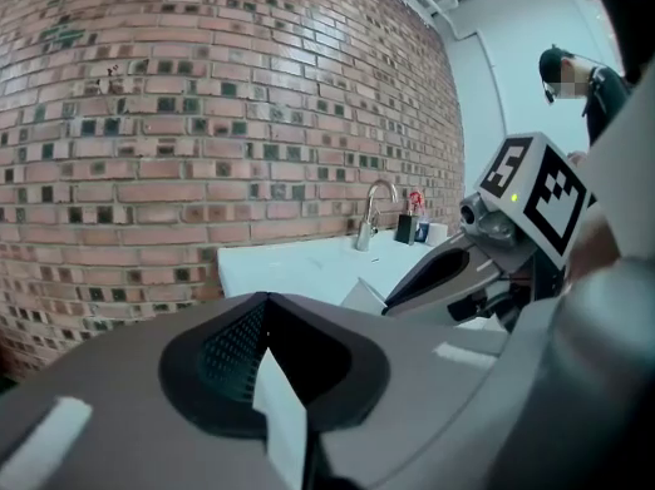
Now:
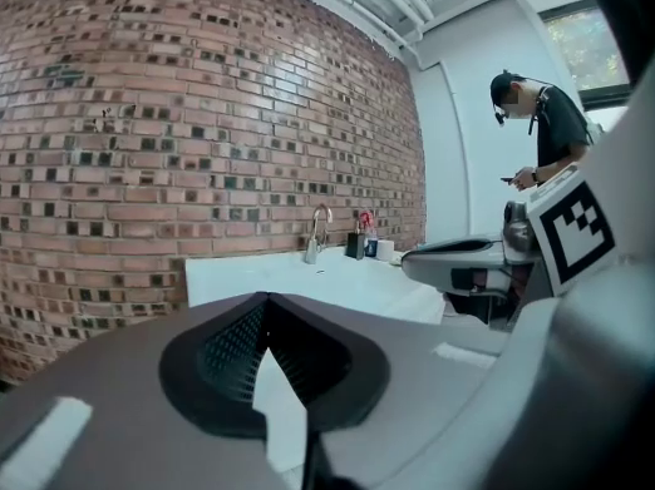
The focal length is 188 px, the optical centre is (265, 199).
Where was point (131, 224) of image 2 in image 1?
[147, 207]
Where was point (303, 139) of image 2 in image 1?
[351, 103]
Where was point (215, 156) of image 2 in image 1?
[251, 118]
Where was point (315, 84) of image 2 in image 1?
[358, 42]
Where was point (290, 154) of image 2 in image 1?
[338, 120]
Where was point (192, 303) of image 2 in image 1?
hidden
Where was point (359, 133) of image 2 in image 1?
[406, 101]
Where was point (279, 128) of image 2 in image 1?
[324, 88]
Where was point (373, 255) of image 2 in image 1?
[423, 240]
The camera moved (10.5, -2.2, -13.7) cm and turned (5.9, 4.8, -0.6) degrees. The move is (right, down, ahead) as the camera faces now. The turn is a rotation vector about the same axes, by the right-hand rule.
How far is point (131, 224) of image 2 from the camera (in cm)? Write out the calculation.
In image 1: (147, 207)
Lens distortion: too large to triangulate
Depth by eye ≈ 56.9 cm
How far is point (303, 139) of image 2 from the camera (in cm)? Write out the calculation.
In image 1: (351, 103)
Lens distortion: too large to triangulate
Depth by eye ≈ 85.9 cm
